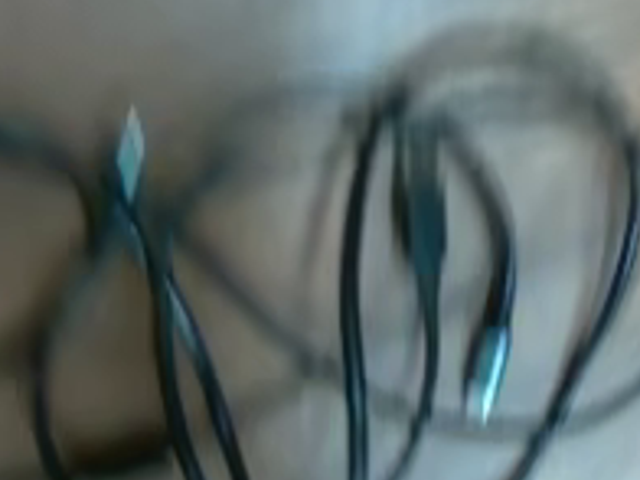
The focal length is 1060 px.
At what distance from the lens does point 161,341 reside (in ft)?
1.112

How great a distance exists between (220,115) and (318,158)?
30 millimetres

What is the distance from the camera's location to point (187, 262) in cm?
33.5

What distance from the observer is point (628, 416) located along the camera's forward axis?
34.9 cm

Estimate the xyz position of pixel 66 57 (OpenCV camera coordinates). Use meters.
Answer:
(-0.066, -0.049, 0.325)

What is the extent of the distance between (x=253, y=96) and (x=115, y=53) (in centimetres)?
3.8

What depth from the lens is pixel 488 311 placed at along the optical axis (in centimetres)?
34.0

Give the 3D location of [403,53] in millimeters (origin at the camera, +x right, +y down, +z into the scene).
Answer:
(26, -55, 327)

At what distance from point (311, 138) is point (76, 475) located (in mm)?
125

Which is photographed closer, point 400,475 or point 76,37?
point 76,37

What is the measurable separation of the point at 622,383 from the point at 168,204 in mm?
155

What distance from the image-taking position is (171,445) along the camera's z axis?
34.5cm

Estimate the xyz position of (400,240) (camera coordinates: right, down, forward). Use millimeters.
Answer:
(25, 0, 336)

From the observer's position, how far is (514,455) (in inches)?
13.76

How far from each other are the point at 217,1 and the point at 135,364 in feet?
0.358

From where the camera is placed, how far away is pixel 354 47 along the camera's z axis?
0.326 m

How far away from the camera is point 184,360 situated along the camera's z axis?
340 millimetres

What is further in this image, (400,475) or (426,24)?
(400,475)

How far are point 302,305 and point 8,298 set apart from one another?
0.269 feet

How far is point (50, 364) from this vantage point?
339 millimetres
